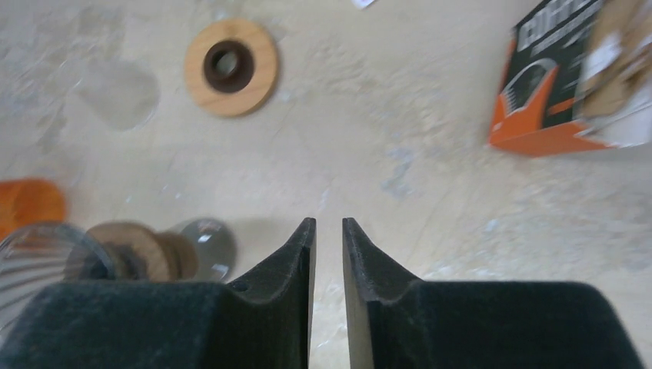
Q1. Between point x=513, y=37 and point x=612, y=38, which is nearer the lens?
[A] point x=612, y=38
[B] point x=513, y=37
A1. [A] point x=612, y=38

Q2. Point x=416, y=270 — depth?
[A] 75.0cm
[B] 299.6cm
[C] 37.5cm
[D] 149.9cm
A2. [C] 37.5cm

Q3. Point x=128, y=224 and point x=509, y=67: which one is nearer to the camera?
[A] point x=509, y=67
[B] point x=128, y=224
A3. [B] point x=128, y=224

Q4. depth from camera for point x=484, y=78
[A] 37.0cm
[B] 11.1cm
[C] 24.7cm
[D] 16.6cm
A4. [A] 37.0cm

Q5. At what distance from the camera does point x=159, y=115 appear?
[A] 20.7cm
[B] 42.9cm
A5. [B] 42.9cm

